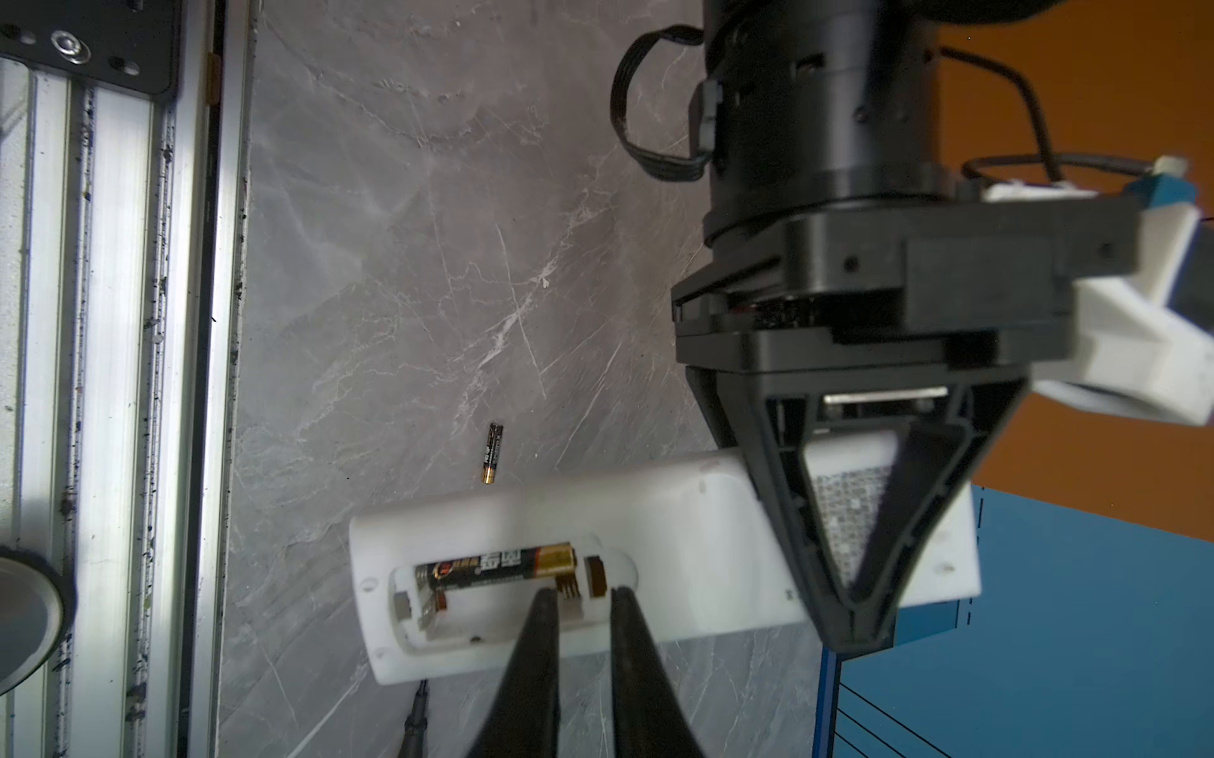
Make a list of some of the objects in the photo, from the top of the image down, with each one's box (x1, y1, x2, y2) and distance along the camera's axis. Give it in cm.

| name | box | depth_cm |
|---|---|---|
| black battery | [482, 423, 503, 484] | 33.7 |
| black battery | [417, 543, 577, 592] | 11.9 |

